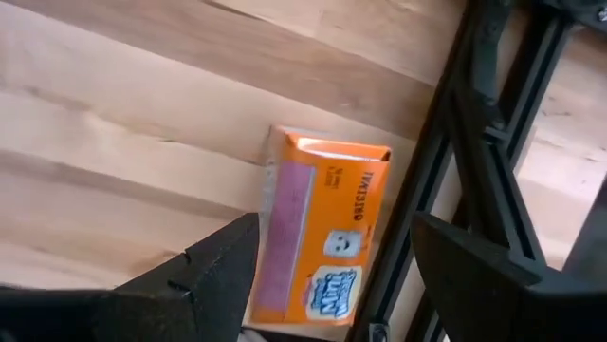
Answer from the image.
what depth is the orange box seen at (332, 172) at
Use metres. It's 0.109 metres away.
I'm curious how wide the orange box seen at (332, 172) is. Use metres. 0.039 metres or so.
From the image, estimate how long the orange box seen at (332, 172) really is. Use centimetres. Maybe 6.8 centimetres.
